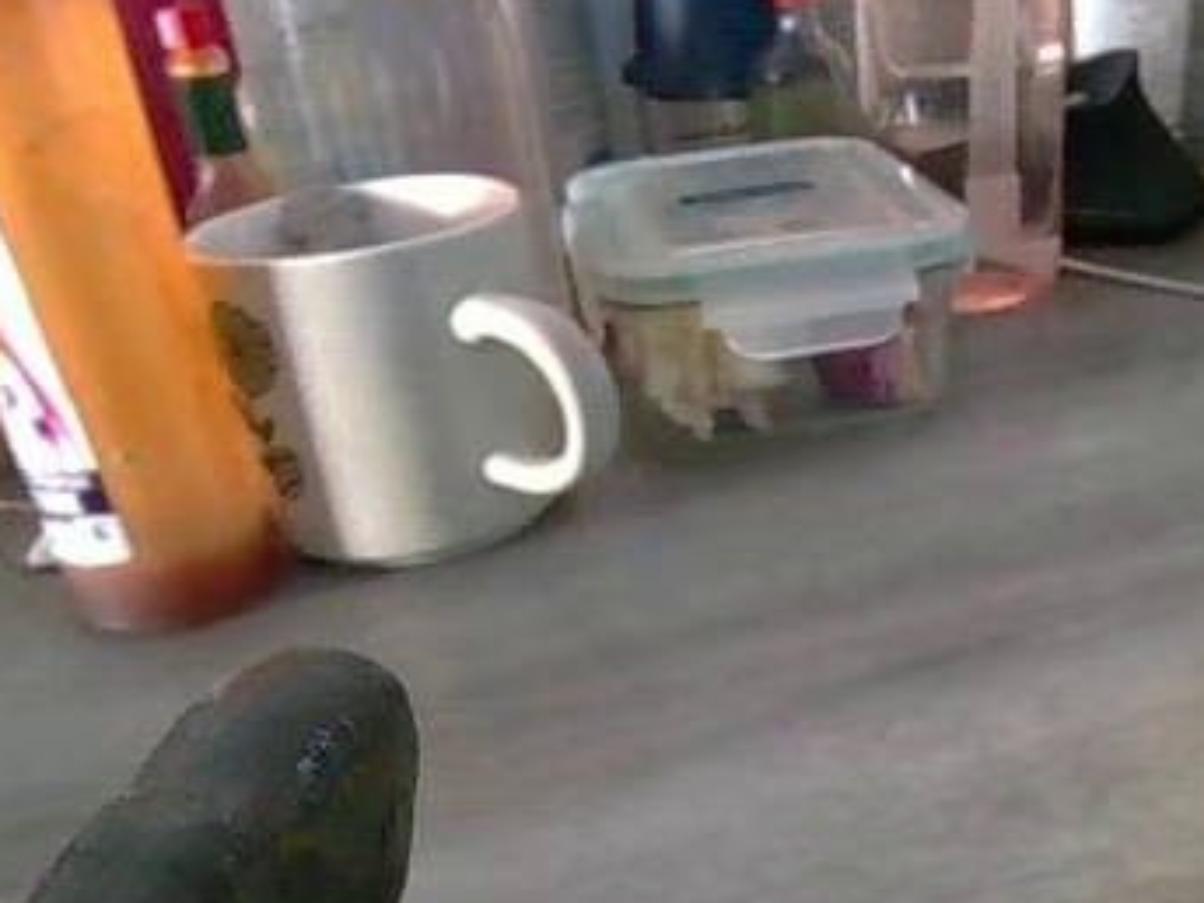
Input: Is the mug narrow enough for the jaws at an opening of 0.1 m? Write 1 for yes and 0 for no.
Output: 1
Input: Say right or left: which way should the mug move to be centred horizontally in this photo?
Output: right
